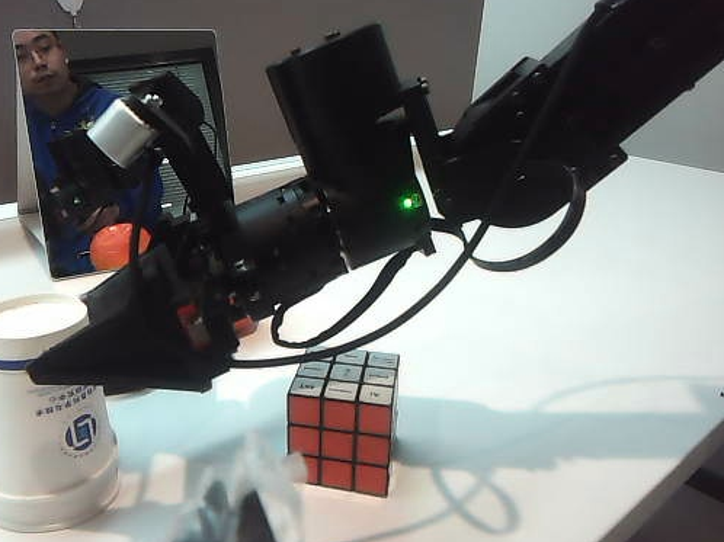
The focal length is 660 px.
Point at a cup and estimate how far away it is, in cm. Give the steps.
Pixel: (47, 417)
Endpoints: (43, 295), (51, 529)
Span in the image = √((51 - 43)² + (529 - 295)²) = 234 px
Actual span ≈ 11.9 cm
Distance from the camera = focal length × actual span / span in the image = 660 × 11.9 / 234 = 33.6 cm
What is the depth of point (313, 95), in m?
0.305
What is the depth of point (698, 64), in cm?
27.6
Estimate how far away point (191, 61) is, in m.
0.675
